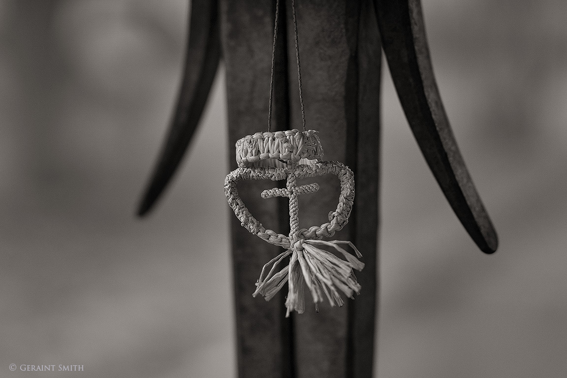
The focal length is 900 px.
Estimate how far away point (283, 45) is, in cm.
49.3
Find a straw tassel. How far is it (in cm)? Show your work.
Position in the image: (312, 274)
Opposite edges: (257, 284), (363, 264)
Apparent size = √((363 − 257)² + (284 − 264)²) = 108 px
Real size ≈ 5.1 cm
Distance from the camera = focal length × real size ÷ apparent size = 900 × 5.1 ÷ 108 = 42.5 cm
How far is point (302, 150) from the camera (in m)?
0.42
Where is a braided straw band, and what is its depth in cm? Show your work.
Position in the image: (278, 146)
Opposite edges: (236, 151), (320, 143)
Apparent size = √((320 − 236)² + (151 − 143)²) = 84 px
Real size ≈ 3.9 cm
Distance from the camera = focal length × real size ÷ apparent size = 900 × 3.9 ÷ 84 = 41.8 cm
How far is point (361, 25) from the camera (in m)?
0.48
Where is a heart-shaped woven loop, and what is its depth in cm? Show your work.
Position in the image: (282, 174)
Opposite edges: (228, 200), (354, 198)
Apparent size = √((354 − 228)² + (200 − 198)²) = 126 px
Real size ≈ 6.1 cm
Distance from the camera = focal length × real size ÷ apparent size = 900 × 6.1 ÷ 126 = 43.6 cm
